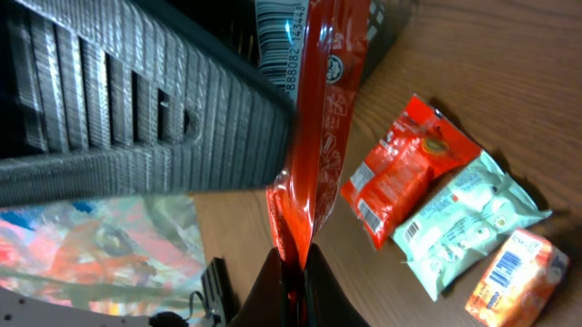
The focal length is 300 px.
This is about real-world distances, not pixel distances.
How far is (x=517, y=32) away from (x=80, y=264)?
46.53 inches

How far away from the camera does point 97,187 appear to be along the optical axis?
0.056 meters

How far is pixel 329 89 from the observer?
78 mm

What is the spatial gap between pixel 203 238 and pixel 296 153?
0.741 metres

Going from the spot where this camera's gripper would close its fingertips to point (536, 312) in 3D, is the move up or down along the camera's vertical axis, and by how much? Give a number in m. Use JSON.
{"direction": "down", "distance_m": 0.077}

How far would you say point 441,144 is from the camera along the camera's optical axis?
1.052 ft

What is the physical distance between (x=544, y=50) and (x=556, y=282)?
0.229m

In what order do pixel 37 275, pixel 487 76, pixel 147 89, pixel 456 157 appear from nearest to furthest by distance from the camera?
1. pixel 147 89
2. pixel 456 157
3. pixel 487 76
4. pixel 37 275

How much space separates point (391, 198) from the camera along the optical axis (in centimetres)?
33.2

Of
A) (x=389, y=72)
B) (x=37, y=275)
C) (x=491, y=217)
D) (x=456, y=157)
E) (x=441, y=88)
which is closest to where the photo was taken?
(x=491, y=217)

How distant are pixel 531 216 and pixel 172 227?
96.4 cm

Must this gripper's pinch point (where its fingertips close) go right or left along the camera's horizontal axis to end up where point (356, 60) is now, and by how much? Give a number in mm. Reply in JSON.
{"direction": "right", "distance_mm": 19}

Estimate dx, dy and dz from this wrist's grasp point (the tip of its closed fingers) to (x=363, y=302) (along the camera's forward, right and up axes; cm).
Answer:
(25.2, 8.9, -13.1)

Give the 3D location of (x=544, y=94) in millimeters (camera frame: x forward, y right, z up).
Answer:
(283, 249, 65)

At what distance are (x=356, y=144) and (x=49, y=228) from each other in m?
0.914

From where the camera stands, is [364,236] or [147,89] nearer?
[147,89]

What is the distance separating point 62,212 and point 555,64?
3.593ft

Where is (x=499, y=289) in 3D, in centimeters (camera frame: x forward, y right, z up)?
(21.0, 15.2, -9.2)

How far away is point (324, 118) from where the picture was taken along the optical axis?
78mm

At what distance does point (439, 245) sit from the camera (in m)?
0.277

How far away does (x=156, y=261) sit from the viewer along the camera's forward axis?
1008 millimetres

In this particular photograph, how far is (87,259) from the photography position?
0.920 m

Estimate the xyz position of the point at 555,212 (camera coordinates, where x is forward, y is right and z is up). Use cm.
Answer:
(24.4, 22.3, -4.2)

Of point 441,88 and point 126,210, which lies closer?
point 441,88

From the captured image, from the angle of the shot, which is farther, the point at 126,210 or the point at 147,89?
the point at 126,210

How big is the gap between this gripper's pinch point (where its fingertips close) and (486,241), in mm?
237

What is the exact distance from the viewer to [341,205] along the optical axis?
43.2 centimetres
